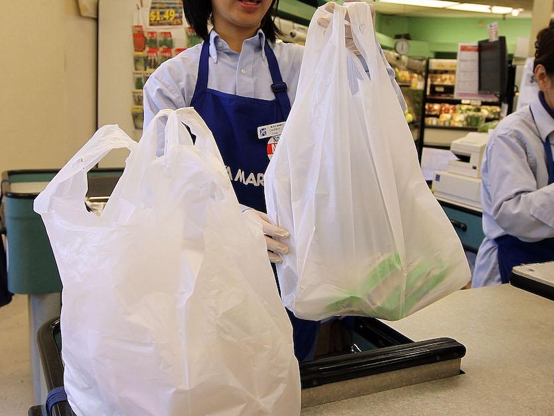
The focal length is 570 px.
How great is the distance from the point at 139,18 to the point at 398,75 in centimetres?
330

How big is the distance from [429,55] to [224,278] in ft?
39.8

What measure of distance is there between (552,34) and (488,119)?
6357mm

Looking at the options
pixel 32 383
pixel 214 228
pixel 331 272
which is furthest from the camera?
pixel 32 383

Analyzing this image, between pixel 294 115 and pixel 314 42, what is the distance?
0.15 metres

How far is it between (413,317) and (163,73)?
839 millimetres

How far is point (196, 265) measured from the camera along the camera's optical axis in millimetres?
640

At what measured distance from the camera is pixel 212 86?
4.67 feet

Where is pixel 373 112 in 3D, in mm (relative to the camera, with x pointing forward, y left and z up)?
(972, -165, 164)

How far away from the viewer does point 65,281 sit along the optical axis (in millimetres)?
697

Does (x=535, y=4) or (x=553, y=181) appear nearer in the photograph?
(x=553, y=181)

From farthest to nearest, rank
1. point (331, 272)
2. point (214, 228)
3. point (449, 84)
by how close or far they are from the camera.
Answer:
point (449, 84) → point (331, 272) → point (214, 228)

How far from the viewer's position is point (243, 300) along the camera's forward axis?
2.10 ft

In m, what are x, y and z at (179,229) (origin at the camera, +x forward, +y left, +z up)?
(0.66, 0.11, -0.02)

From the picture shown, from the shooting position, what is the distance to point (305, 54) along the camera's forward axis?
103 centimetres

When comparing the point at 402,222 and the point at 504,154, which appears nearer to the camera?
the point at 402,222

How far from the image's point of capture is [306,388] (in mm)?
938

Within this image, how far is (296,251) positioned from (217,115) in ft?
1.90

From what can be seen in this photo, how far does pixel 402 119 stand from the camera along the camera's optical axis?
1.01 m

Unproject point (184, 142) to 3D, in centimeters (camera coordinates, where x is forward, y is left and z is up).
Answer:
(74, 12, 8)

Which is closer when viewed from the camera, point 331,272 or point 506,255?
point 331,272

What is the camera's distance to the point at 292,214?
37.4 inches

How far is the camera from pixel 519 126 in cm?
186
